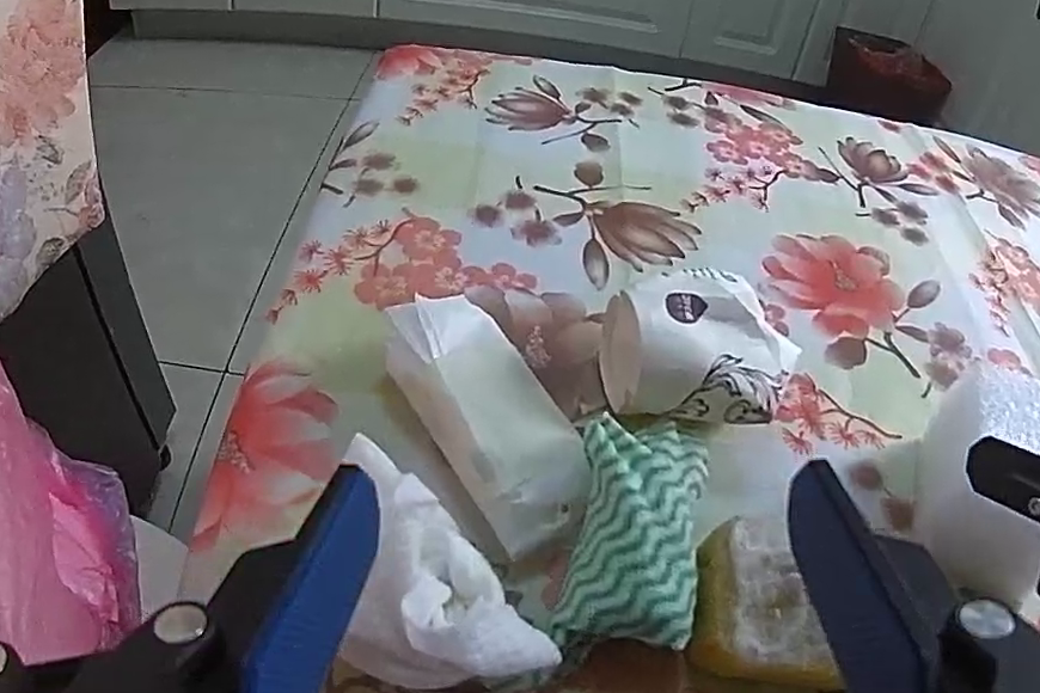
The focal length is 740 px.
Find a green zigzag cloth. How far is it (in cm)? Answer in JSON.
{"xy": [637, 534], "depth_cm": 19.8}
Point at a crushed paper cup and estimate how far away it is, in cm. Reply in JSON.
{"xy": [697, 343], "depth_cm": 24.2}
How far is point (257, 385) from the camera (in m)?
0.254
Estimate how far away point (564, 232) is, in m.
0.346
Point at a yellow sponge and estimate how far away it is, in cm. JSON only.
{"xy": [763, 612], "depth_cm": 19.3}
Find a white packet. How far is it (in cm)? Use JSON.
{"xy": [482, 427], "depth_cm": 23.1}
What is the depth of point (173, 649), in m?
0.068
